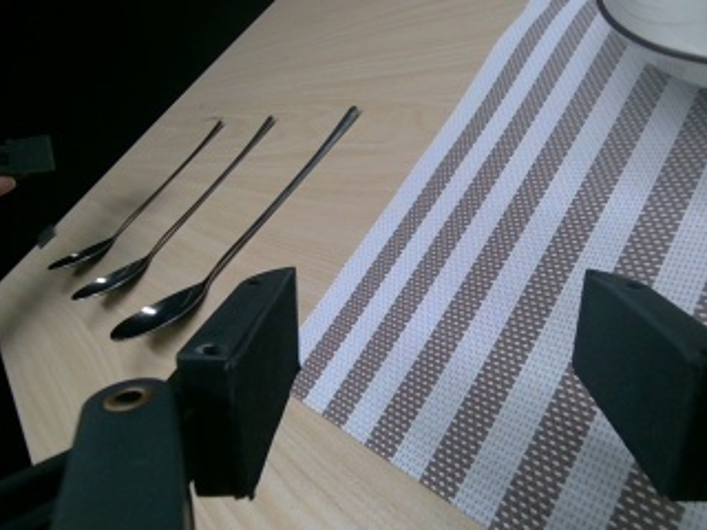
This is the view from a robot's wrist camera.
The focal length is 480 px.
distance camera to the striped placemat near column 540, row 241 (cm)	15.1
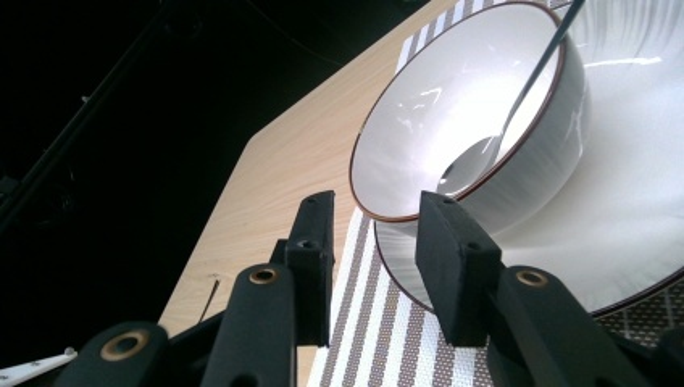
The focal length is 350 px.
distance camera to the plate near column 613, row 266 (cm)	13.2
